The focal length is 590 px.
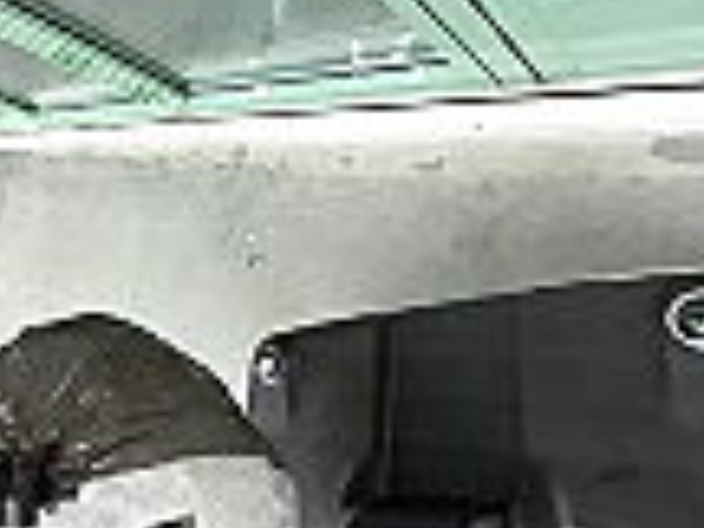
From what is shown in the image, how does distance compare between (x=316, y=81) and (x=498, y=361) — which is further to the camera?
(x=316, y=81)

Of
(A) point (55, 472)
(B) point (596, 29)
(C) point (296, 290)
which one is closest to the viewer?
(A) point (55, 472)

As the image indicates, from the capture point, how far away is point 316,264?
46.95 inches

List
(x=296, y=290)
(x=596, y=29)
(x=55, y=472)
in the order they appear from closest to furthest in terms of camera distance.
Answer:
(x=55, y=472), (x=596, y=29), (x=296, y=290)

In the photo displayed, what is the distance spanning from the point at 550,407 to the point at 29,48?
4.291 feet

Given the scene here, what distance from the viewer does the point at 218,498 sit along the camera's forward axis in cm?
52.1

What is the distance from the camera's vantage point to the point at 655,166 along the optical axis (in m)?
0.86

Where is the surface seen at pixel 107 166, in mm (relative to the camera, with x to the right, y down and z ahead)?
(-790, -317, 1843)

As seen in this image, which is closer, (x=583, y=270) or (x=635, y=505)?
(x=635, y=505)

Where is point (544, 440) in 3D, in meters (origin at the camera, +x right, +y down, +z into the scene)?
(0.193, 0.178, 0.615)

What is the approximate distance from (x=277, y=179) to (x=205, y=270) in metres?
0.29

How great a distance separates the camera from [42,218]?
2.08 metres

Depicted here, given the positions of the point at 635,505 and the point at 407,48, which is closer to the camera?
the point at 635,505

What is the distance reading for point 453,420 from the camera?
26.94 inches

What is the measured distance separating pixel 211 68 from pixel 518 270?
0.84 metres

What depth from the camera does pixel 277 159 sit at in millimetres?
1337

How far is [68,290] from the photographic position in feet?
6.05

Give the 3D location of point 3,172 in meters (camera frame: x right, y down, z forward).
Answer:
(-1.517, -0.399, 2.439)

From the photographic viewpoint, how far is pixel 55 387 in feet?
1.79

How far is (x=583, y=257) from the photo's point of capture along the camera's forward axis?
0.89 meters

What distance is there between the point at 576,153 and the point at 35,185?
6.586 feet

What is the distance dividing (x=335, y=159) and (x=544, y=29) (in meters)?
0.51

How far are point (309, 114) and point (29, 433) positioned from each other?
0.95 meters
